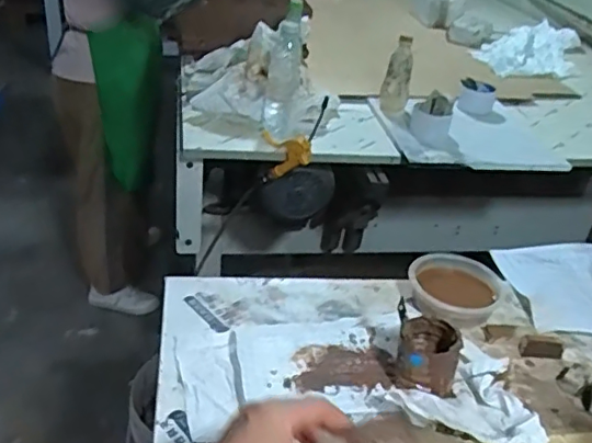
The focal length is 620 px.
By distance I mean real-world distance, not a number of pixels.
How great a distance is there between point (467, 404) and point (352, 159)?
64.2cm

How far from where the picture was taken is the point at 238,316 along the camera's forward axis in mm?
799

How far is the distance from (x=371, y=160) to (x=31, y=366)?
47.91 inches

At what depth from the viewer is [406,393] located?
2.218 feet

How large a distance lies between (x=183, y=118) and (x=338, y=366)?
73.1cm

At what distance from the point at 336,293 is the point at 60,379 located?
122.4cm

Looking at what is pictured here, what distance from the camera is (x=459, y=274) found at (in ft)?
2.850

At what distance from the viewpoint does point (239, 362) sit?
723 millimetres

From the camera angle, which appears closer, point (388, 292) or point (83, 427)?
point (388, 292)

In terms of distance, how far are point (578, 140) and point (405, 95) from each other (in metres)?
0.402

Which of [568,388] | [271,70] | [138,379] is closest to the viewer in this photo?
[568,388]

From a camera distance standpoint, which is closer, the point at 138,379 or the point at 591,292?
the point at 591,292

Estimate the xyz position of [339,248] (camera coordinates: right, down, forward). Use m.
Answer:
(0.126, 0.078, 1.813)

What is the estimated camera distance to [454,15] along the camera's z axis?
2.081m

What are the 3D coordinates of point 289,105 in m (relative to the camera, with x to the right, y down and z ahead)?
(-0.013, -0.240, 1.294)

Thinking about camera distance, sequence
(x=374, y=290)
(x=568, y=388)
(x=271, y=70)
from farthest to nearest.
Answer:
(x=271, y=70)
(x=374, y=290)
(x=568, y=388)

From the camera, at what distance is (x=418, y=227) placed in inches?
73.90

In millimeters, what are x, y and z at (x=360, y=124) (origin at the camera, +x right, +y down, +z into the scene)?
(139, -211, 1353)

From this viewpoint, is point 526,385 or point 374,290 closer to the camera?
point 526,385

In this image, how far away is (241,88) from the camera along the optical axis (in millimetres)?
1341

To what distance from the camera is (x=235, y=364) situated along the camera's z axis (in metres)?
0.721

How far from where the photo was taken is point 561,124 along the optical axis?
4.849 ft

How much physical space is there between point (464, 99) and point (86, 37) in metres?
0.953
